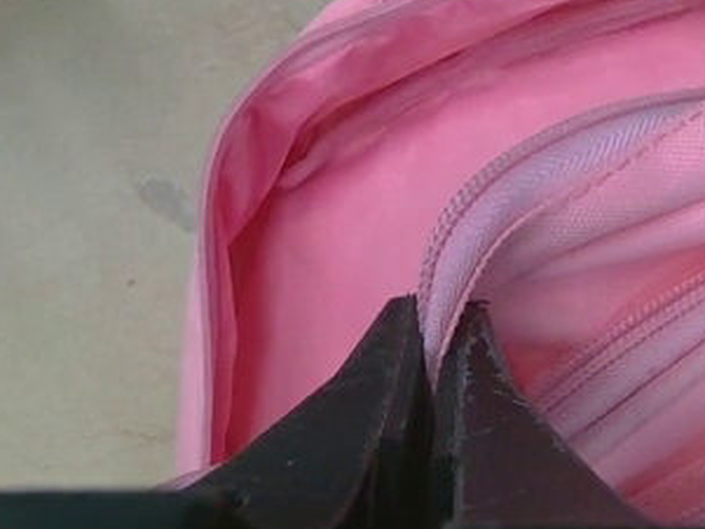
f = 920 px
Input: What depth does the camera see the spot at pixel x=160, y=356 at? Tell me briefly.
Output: It's about 37.4 cm away.
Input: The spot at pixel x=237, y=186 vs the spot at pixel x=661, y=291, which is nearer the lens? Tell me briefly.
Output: It's the spot at pixel x=661, y=291.
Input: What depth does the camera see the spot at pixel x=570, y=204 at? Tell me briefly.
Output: It's 14.5 cm away.
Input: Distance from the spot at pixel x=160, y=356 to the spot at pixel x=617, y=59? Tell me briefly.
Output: Straight line: 21.7 cm.
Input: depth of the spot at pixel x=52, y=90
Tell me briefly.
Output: It's roughly 37.9 cm from the lens.
